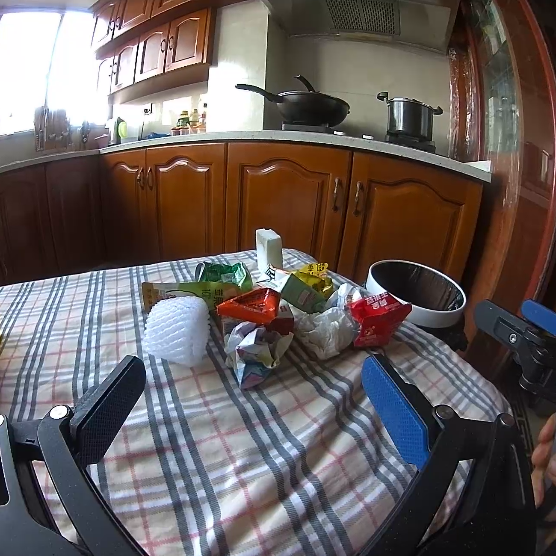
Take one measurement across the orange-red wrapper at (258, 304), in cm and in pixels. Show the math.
True size ≈ 5.0 cm
Endpoints: (230, 299), (278, 309)
Size in the image = √((278 − 230)² + (309 − 299)²) = 49 px
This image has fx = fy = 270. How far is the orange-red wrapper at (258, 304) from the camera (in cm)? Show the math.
Depth = focal length × true size / size in the image = 270 × 5.0 / 49 = 27.6 cm
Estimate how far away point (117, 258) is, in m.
1.46
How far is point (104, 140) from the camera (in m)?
1.43
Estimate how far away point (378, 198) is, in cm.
73.9
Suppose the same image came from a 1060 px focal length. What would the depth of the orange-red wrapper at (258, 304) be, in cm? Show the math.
Depth = focal length × true size / size in the image = 1060 × 5.0 / 49 = 108.2 cm
